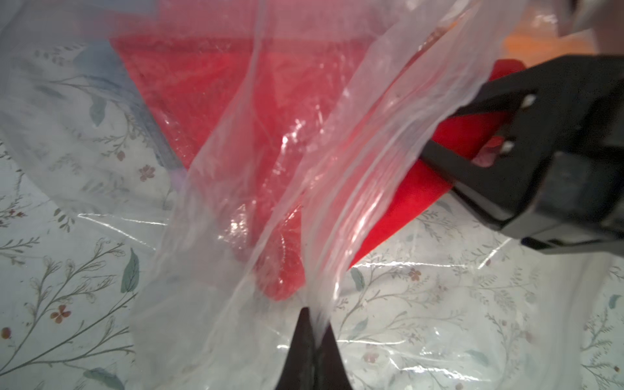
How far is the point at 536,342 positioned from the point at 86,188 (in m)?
0.492

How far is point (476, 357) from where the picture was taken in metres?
0.224

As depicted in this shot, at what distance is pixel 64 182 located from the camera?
20.6 cm

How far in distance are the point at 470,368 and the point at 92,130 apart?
450mm

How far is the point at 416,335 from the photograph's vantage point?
0.721 ft

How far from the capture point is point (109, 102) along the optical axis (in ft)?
0.790

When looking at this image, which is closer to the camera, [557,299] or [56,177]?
[56,177]

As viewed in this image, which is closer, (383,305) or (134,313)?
(134,313)

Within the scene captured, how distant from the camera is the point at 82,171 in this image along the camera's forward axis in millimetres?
213

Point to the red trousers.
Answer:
(208,85)

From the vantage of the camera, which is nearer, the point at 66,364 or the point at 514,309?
the point at 66,364

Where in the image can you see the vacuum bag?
[355, 176]

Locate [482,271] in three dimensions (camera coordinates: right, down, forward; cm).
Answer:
(20.2, 8.6, 25.8)

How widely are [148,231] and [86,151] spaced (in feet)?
0.342

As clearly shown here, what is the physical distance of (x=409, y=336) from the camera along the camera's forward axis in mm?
218

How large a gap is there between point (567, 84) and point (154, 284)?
0.991 ft

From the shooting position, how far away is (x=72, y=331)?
172 millimetres

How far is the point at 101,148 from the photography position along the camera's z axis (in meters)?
0.223

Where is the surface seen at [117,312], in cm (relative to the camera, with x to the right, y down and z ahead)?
(-16.2, 9.3, 18.2)
